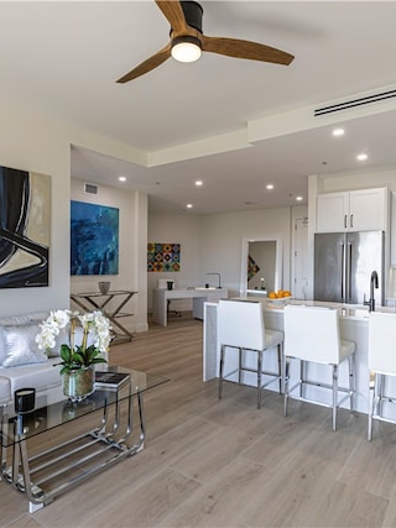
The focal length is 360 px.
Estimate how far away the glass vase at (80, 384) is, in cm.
234.2
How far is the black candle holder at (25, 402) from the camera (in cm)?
217.0
